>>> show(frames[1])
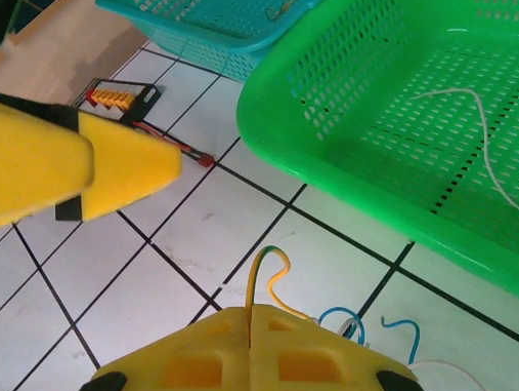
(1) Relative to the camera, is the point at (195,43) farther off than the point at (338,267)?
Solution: Yes.
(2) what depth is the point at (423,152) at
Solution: 31.4 cm.
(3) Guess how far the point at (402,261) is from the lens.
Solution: 28.0 cm.
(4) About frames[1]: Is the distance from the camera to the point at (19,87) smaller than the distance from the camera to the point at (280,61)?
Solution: No.
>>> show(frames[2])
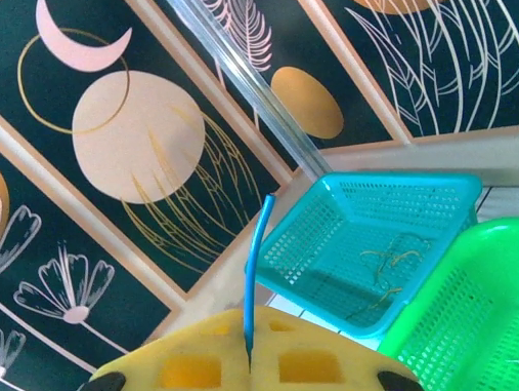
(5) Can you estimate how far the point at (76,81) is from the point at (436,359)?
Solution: 69.1 cm.
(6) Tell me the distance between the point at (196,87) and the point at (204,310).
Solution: 45.4 cm.
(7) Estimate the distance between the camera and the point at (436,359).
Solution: 45.5 cm.
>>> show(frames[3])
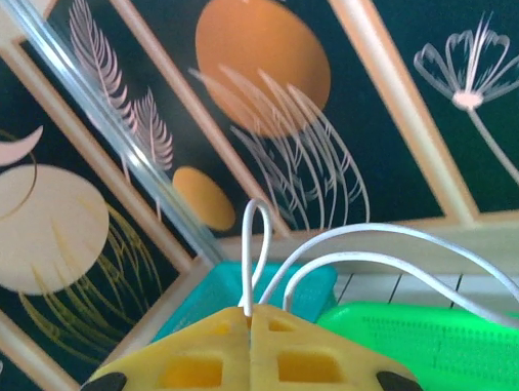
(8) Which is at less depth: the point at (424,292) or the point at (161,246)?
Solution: The point at (424,292).
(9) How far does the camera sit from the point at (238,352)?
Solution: 7.1 cm.
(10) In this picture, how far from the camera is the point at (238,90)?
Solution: 63.8 cm.
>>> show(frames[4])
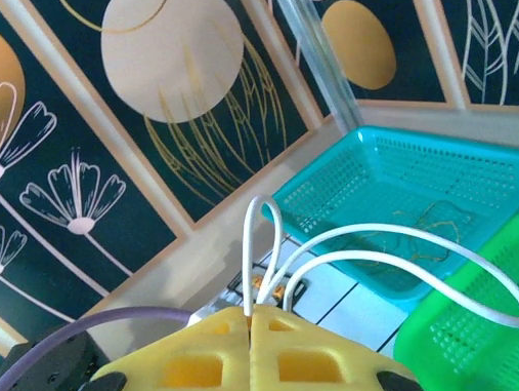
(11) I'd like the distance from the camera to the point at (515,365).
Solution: 43.2 cm.
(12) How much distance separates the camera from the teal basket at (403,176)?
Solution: 72.8 cm.
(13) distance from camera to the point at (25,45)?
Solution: 57.6 cm.
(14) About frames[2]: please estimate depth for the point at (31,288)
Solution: 67.6 cm.
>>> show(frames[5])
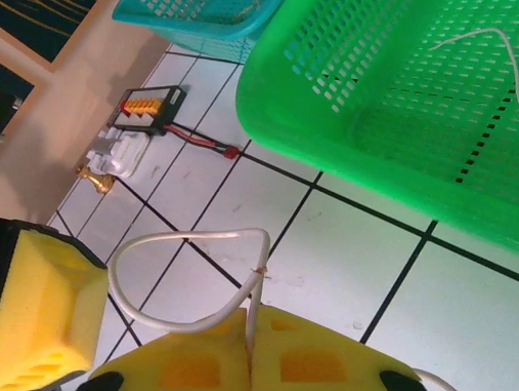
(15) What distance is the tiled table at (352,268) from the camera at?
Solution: 27.7 cm.
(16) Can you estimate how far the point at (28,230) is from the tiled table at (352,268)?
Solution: 20.0 cm.
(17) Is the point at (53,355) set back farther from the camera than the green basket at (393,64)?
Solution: No.
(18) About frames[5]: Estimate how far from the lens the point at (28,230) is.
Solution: 15.1 cm.
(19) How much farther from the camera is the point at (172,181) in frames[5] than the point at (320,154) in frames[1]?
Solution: 11.1 cm.
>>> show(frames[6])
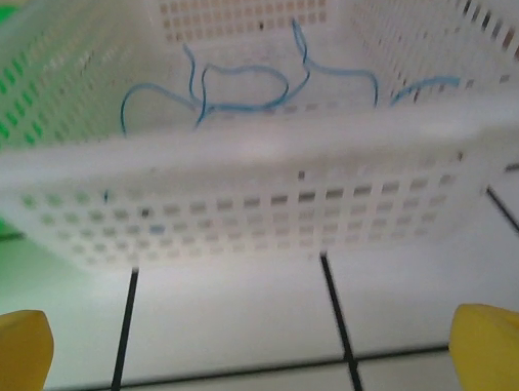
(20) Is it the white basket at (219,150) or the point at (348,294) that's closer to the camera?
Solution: The white basket at (219,150).
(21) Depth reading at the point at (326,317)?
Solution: 18.6 cm.
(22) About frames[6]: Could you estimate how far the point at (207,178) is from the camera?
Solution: 13.9 cm.
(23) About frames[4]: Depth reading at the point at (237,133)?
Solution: 78.3 cm.
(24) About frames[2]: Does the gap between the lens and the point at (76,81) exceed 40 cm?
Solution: Yes.
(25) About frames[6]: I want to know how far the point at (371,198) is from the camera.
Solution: 16.4 cm.
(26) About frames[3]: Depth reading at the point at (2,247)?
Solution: 73.1 cm.
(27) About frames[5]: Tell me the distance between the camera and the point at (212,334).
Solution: 7.8 cm.
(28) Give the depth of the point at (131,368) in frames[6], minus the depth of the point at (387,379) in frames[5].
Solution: 11.4 cm.
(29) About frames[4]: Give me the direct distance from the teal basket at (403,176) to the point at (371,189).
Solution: 6.4 cm.
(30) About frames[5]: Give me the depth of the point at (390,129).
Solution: 30.4 cm.
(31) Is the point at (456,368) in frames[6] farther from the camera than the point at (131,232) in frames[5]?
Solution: No.
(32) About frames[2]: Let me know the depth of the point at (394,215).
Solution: 71.5 cm.
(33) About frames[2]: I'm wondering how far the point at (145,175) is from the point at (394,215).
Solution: 46.2 cm.
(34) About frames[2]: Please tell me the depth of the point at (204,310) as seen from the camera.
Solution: 83.1 cm.
